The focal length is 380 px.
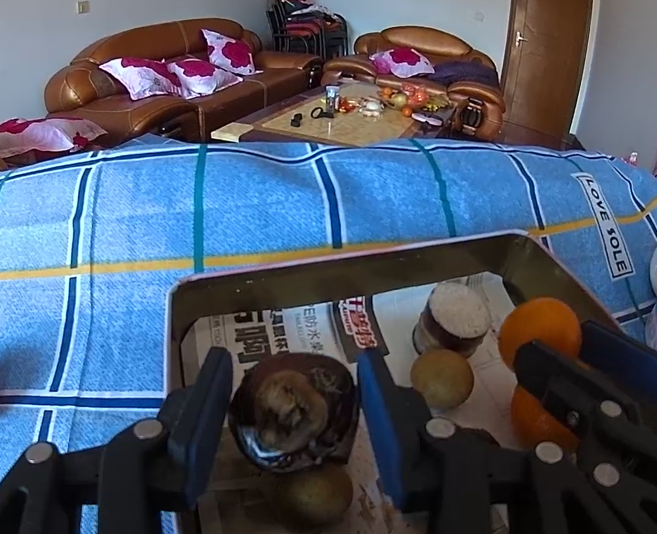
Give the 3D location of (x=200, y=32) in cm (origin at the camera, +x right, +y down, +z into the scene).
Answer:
(-95.0, -182.6, 238.2)

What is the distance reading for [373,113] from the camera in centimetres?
157.2

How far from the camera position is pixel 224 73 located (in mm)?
2174

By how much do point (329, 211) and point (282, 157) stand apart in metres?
0.06

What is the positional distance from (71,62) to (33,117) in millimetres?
429

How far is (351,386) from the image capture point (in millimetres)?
112

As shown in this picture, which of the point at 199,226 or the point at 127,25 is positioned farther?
the point at 127,25

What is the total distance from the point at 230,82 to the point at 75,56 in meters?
1.08

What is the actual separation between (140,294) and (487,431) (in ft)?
0.62

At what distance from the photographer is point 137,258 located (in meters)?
0.19

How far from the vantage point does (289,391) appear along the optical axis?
10.2 centimetres

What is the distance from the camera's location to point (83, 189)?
0.20 m

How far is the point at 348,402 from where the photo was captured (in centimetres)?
10.9

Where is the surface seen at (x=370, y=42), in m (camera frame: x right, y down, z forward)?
(0.444, -2.130, 3.117)

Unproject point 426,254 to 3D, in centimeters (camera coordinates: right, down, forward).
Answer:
(5.1, -0.6, 19.2)

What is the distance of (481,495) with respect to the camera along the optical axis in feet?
0.19

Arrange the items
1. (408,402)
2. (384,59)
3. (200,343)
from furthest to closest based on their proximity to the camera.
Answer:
(384,59) → (200,343) → (408,402)

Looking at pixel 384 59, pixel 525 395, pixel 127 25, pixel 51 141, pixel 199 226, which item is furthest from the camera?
pixel 384 59

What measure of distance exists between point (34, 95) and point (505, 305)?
2534 millimetres

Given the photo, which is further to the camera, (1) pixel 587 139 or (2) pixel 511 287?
(1) pixel 587 139

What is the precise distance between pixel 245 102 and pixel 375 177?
221.2cm

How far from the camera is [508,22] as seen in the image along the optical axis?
9.554 feet

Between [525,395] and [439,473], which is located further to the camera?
[525,395]
